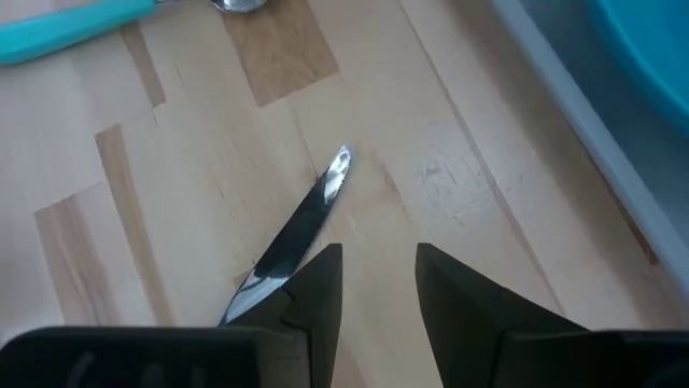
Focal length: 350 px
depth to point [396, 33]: 7.2 in
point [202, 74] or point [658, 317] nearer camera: point [658, 317]
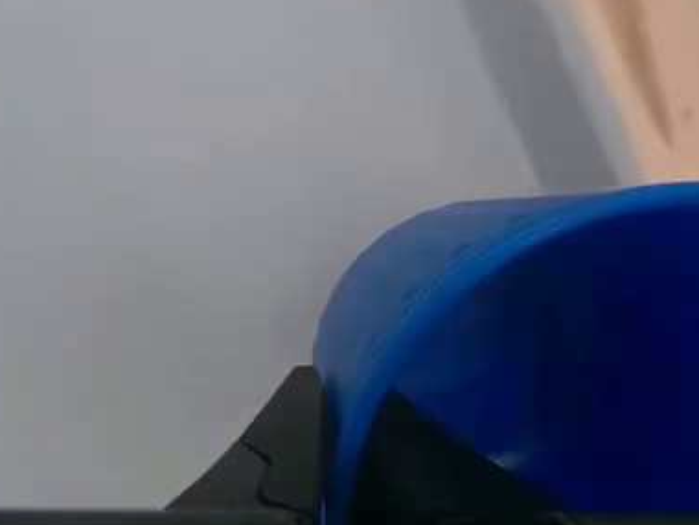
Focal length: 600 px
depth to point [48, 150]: 6.8 in
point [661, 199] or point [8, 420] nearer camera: point [661, 199]
